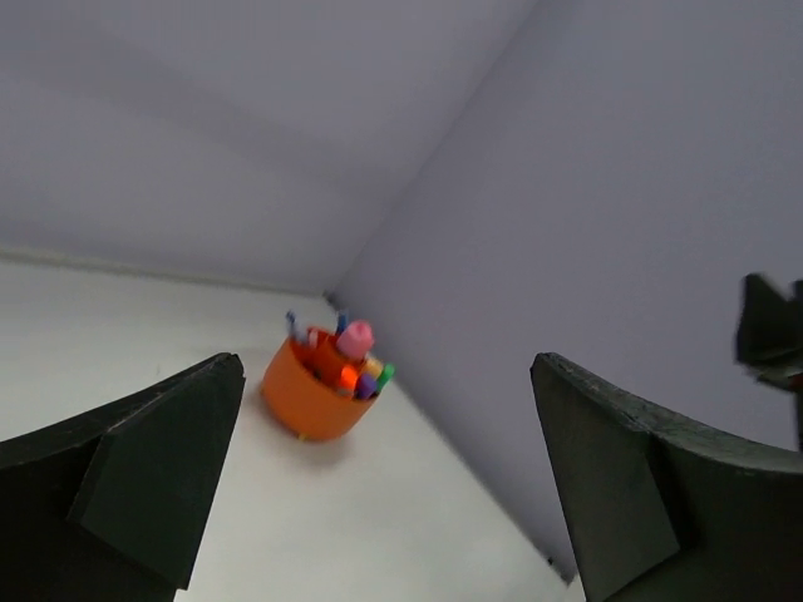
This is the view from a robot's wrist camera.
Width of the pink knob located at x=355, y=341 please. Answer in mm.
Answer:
Just about 43 millimeters.
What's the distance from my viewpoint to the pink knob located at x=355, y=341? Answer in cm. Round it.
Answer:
64 centimeters.
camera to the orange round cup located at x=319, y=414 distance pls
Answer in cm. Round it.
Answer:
62 centimeters from the camera.
